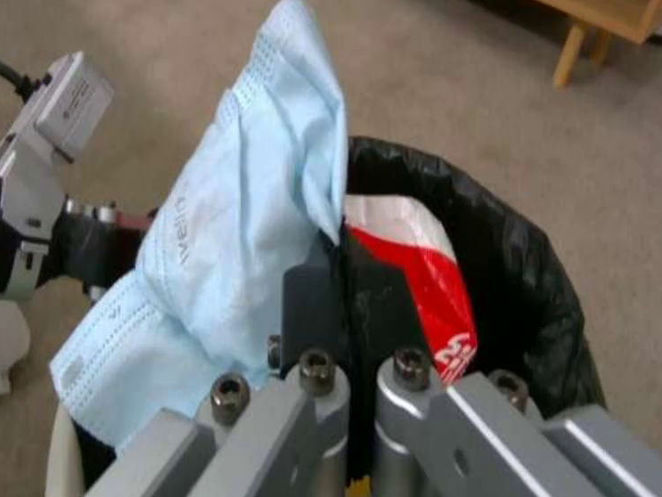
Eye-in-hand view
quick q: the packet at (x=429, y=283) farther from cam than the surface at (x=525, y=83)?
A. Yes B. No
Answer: B. No
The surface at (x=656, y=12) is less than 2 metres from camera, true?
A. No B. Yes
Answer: B. Yes
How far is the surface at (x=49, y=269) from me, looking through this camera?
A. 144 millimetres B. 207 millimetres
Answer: B. 207 millimetres
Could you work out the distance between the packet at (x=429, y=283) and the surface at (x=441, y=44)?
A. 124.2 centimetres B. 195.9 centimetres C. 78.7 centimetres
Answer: A. 124.2 centimetres
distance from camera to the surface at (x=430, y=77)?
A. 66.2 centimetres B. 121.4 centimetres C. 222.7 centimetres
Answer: B. 121.4 centimetres
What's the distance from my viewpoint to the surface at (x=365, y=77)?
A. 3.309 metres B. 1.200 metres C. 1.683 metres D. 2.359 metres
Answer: B. 1.200 metres
